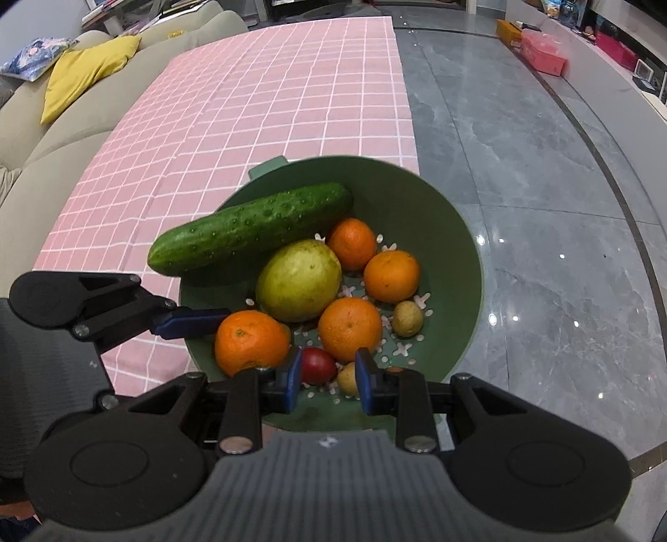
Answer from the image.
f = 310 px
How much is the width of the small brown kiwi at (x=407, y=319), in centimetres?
Approximately 2.4 centimetres
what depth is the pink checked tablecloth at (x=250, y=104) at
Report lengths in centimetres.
Approximately 43.7 centimetres
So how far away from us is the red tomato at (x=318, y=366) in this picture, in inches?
Approximately 8.6 inches
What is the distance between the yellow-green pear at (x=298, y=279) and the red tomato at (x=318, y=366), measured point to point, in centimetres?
Approximately 6.3 centimetres
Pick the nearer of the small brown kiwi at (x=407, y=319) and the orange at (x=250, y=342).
The orange
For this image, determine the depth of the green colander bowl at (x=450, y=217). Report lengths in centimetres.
Approximately 19.8 centimetres
